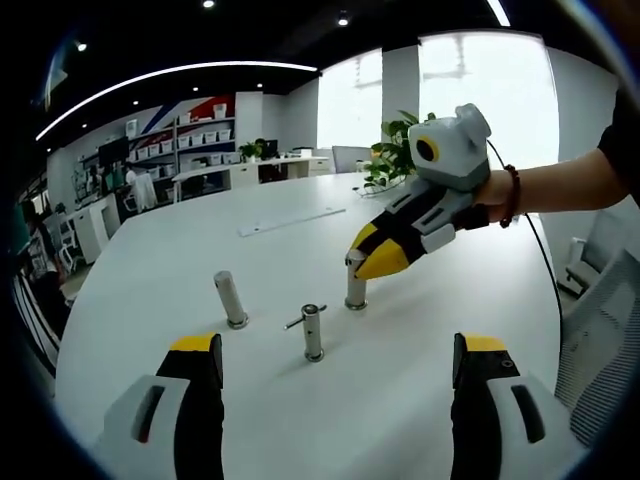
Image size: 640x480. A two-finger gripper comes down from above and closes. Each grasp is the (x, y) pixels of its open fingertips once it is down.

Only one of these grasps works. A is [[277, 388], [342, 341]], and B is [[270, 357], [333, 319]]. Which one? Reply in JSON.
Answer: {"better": "B", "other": "slips"}

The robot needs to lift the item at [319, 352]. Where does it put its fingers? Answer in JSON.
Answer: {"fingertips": [[291, 331], [324, 344]]}

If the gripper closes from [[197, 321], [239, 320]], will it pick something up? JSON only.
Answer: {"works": false, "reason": "misses"}

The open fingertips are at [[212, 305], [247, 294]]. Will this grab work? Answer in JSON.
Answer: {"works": true}

